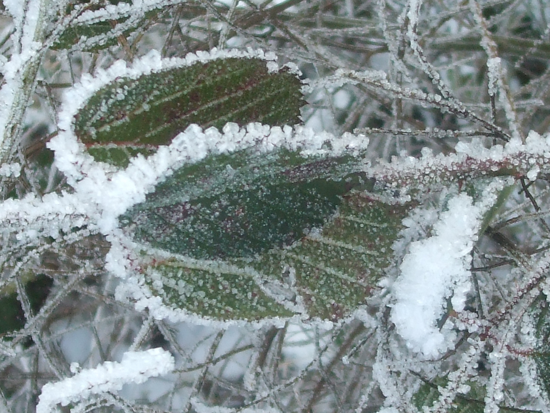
line length the frosted leaf seen at x=277, y=273 to the green leaf seen at x=266, y=237	5 mm
distance between the surface at x=329, y=294 and the dark green leaf blade seen at x=188, y=102	34 mm
the green leaf seen at x=266, y=237 camera depth	106 mm
the frosted leaf seen at x=277, y=273 camera range	107 mm
the surface at x=329, y=294 depth value	110 mm
estimated 3D distance, the surface at x=287, y=97 to the surface at x=464, y=321	43 mm
depth to the dark green leaf blade seen at x=188, y=102	101 mm
